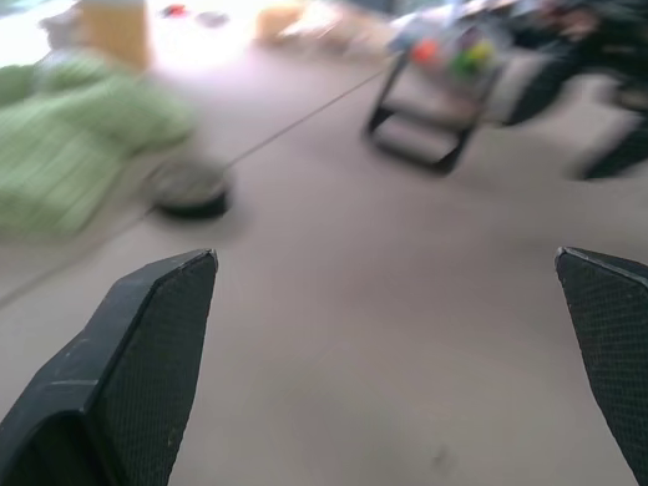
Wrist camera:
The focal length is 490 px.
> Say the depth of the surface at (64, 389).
about 5.9 cm
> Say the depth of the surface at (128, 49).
about 41.7 cm
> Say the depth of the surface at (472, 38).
about 29.3 cm
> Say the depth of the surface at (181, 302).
about 8.1 cm
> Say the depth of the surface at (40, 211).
about 25.6 cm
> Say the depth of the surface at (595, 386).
about 8.6 cm
